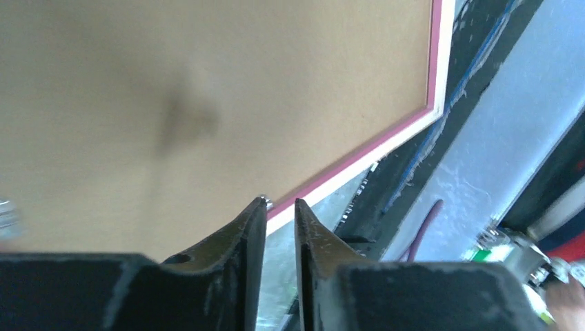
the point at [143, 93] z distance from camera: 15.7 centimetres.
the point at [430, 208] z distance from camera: 42.8 centimetres.
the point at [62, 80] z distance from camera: 13.6 centimetres.
